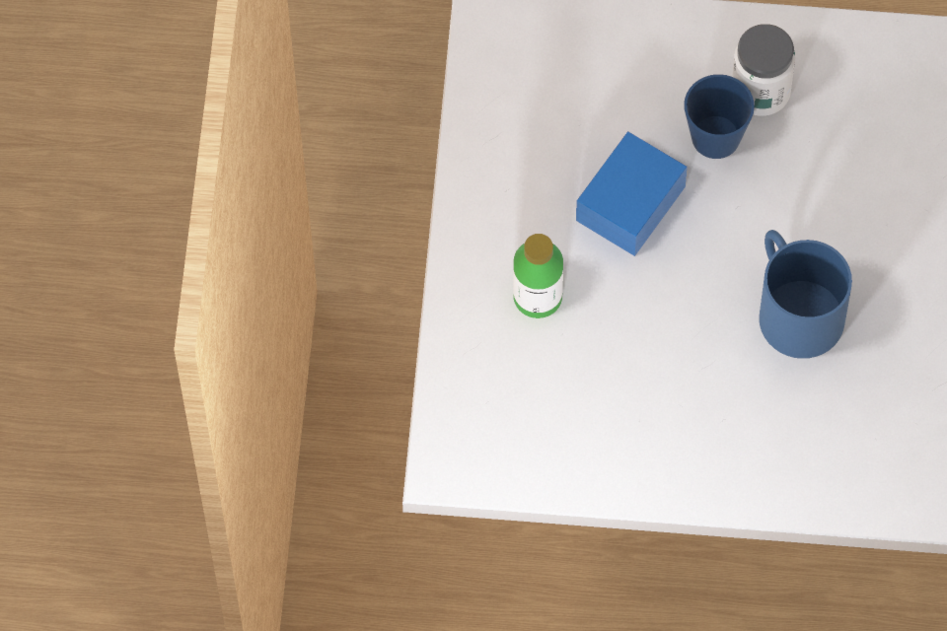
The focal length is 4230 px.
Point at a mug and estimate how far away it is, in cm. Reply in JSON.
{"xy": [803, 296], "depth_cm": 447.9}
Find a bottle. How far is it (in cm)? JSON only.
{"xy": [538, 277], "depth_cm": 439.0}
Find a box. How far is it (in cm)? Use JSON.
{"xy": [630, 193], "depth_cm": 447.6}
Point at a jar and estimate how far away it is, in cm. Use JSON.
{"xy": [765, 66], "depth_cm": 447.9}
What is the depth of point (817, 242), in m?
4.40
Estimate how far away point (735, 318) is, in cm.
447.4
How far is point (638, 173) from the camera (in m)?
4.49
